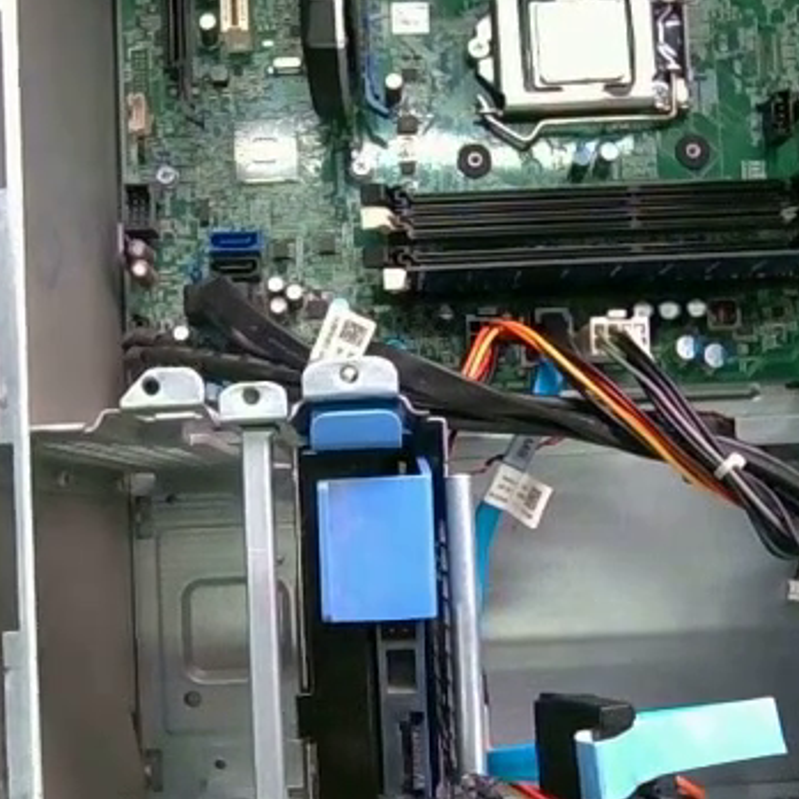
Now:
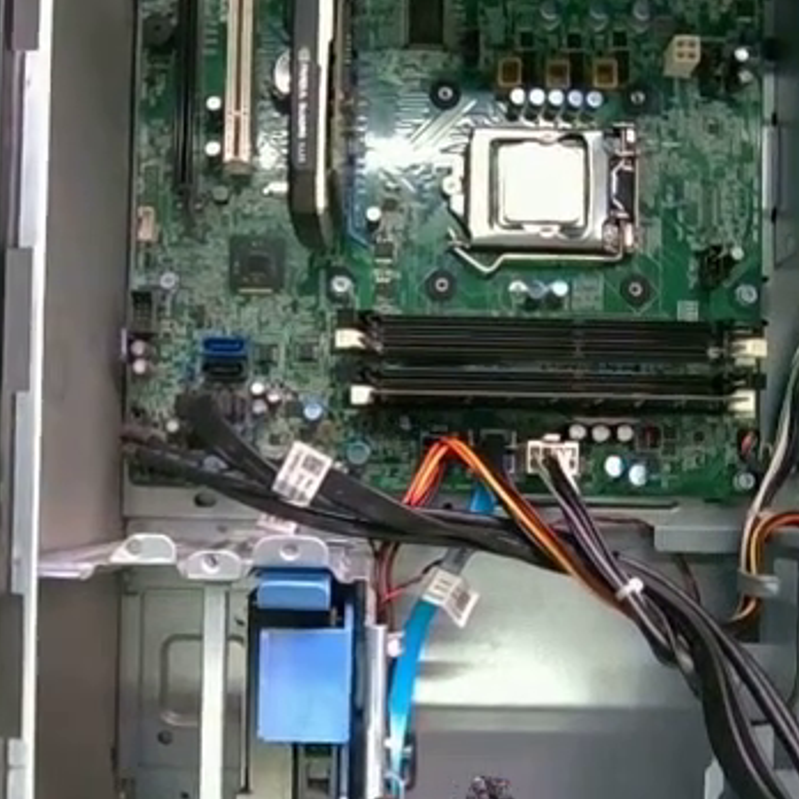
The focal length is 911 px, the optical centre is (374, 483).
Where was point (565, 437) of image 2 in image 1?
[632, 314]
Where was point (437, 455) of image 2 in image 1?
[488, 337]
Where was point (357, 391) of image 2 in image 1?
[390, 274]
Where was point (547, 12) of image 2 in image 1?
out of view
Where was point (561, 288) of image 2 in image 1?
[610, 153]
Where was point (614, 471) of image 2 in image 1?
[686, 354]
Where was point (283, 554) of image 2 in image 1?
[340, 381]
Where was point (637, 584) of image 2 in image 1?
[738, 459]
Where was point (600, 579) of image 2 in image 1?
[695, 457]
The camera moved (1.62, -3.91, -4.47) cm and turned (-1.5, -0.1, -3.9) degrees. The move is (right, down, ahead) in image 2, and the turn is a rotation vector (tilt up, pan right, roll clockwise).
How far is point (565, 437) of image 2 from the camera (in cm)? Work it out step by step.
In image 1: (632, 314)
Lens distortion: small
Without the rotation = (632, 314) rotated by (1.5, 0.1, 3.9) degrees = (647, 307)
Disparity in y = 307 - 437 = -130 px
Pixels from centre = 307 - 483 = -176 px
Depth = (focal length * move down - pixels from centre * move ahead) / disparity = (911 * (-3.91) - (-176) * (-4.47)) / (-130) = (-3562.01 - 786.72) / (-130) = -4348.73 / (-130) = 33.5 cm
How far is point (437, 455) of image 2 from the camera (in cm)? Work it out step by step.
In image 1: (488, 337)
Lens distortion: small
Without the rotation = (488, 337) rotated by (1.5, 0.1, 3.9) degrees = (501, 321)
Disparity in y = 321 - 455 = -134 px
Pixels from centre = 321 - 483 = -162 px
Depth = (focal length * move down - pixels from centre * move ahead) / disparity = (911 * (-3.91) - (-162) * (-4.47)) / (-134) = (-3562.01 - 724.14) / (-134) = -4286.15 / (-134) = 32.0 cm
